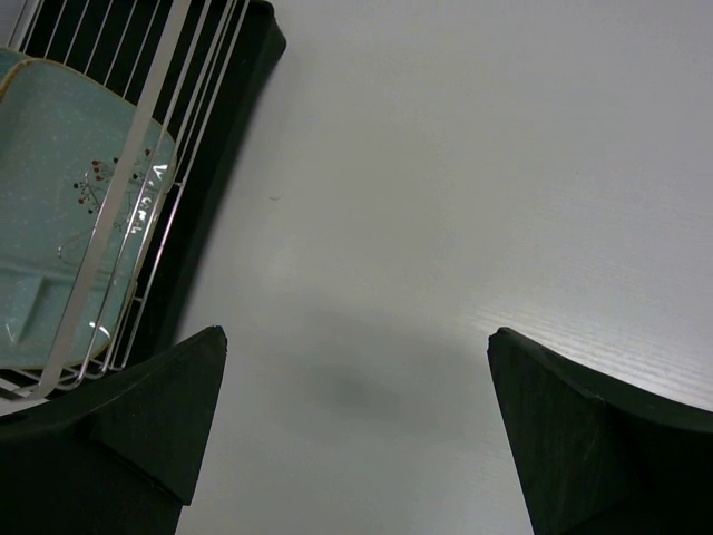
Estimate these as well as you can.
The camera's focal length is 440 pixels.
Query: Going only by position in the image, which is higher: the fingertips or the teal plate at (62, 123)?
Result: the teal plate at (62, 123)
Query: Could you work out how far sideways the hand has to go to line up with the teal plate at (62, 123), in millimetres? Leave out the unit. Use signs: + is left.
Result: 218
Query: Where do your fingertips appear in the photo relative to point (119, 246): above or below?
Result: below
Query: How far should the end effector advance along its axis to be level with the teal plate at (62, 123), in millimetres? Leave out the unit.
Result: 214
